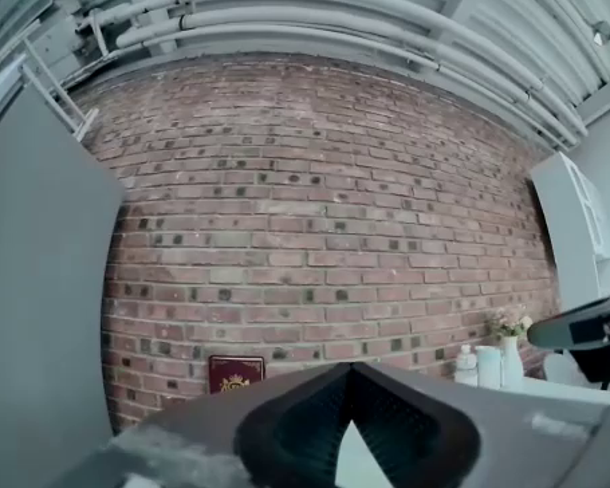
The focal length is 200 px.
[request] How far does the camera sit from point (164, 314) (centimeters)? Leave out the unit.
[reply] 57.8
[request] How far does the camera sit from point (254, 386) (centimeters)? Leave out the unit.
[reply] 7.4
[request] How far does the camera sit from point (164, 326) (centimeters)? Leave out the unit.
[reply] 56.7
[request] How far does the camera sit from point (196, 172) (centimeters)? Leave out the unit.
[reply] 72.6
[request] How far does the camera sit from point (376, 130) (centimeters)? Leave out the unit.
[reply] 82.4
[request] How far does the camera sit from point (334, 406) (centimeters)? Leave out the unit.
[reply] 7.8
